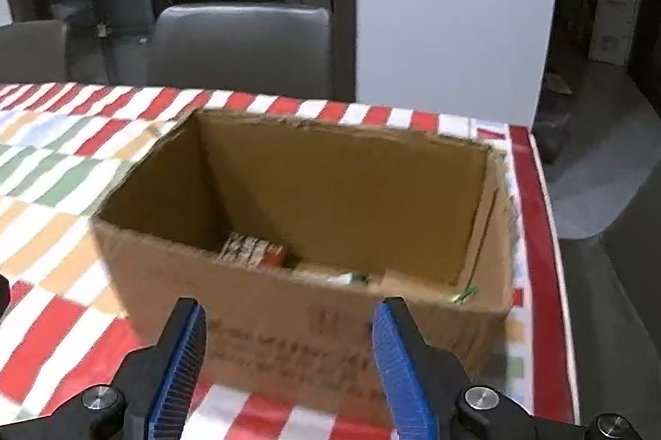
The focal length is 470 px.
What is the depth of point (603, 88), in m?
2.421
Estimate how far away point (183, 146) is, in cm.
34.6
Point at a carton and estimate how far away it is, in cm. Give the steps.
Pixel: (415, 210)
Opposite edges: (279, 397), (323, 123)
Span in pixels = √((323 - 279)² + (397 - 123)²) = 278 px
Physical span ≈ 19.3 cm
Depth = focal length · physical span / span in pixels = 470 · 19.3 / 278 = 32.6 cm
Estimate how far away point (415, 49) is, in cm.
134.3
